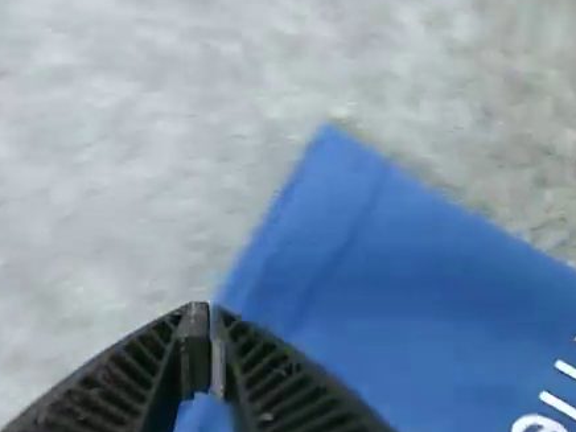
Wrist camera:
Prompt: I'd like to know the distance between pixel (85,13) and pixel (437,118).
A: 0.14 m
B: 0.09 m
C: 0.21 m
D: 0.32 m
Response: B

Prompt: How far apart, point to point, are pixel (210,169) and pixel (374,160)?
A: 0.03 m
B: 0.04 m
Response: B

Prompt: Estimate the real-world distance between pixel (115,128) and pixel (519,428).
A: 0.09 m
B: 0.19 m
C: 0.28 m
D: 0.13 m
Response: D

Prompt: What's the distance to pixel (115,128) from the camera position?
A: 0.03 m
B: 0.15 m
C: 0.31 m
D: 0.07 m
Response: B

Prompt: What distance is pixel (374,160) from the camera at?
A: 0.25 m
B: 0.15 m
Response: B

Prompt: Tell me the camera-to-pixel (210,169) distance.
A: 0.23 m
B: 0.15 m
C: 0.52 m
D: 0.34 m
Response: B

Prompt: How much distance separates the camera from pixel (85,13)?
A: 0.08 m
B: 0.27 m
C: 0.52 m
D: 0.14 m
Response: D

